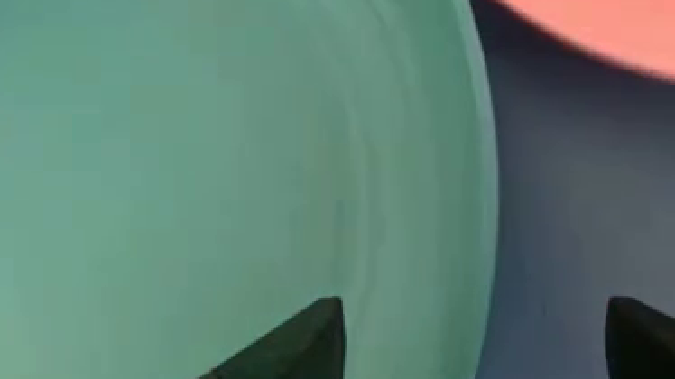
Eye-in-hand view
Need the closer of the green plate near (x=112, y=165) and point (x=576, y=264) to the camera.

Point (x=576, y=264) is in front.

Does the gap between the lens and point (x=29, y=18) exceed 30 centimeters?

No.

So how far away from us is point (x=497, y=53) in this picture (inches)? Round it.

Maybe 6 inches.

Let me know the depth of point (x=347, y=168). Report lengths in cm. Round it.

It's roughly 14 centimeters from the lens.

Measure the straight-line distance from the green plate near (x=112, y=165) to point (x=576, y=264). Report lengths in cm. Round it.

12 centimeters or so.

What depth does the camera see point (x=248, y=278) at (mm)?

Estimated at 144 millimeters.

